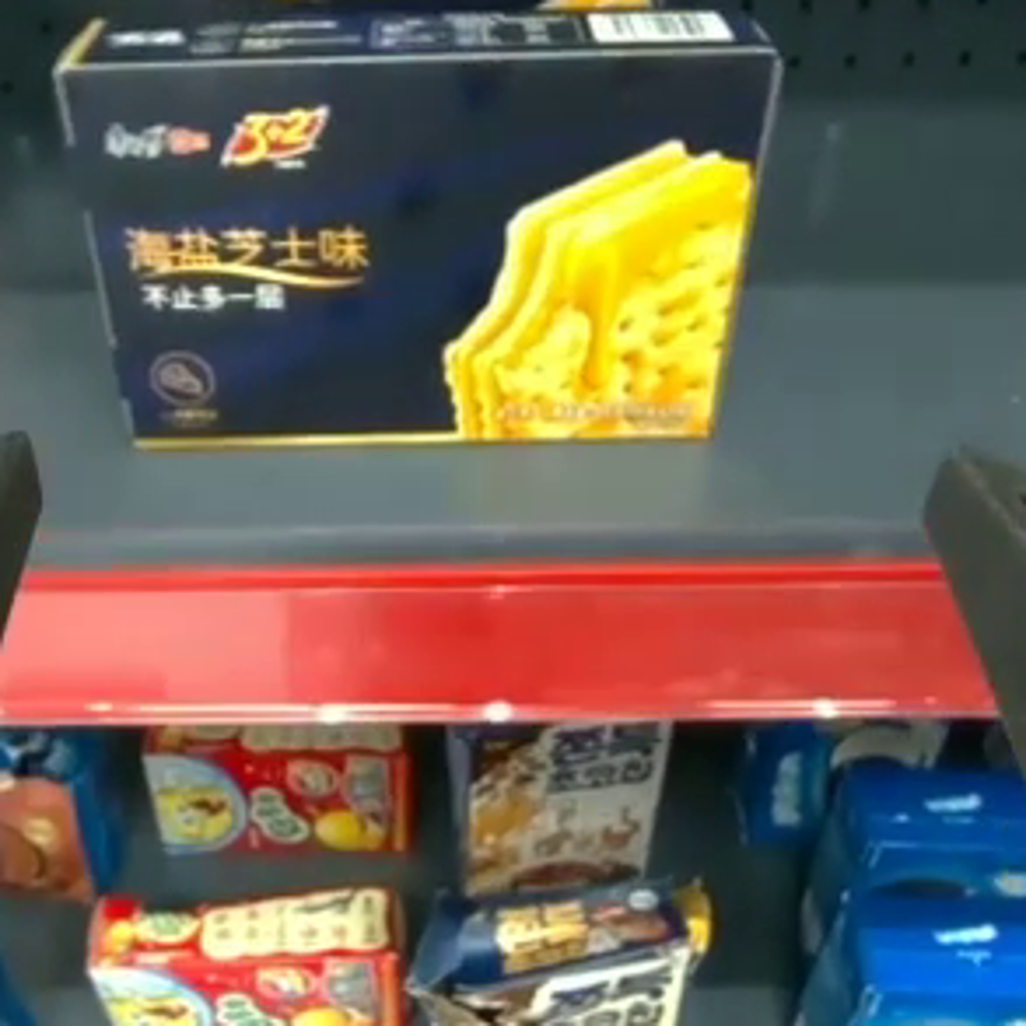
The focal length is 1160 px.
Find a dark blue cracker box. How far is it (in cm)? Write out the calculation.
Location: (421, 232)
Opposite edges: (87, 235), (749, 224)
Size in the image = √((749 − 87)² + (235 − 224)²) = 662 px
Actual size ≈ 15.8 cm
Distance from the camera = focal length × actual size ÷ size in the image = 1160 × 15.8 ÷ 662 = 27.7 cm
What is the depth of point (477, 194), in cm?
26.9
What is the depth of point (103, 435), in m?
0.329
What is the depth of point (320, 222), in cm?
27.6
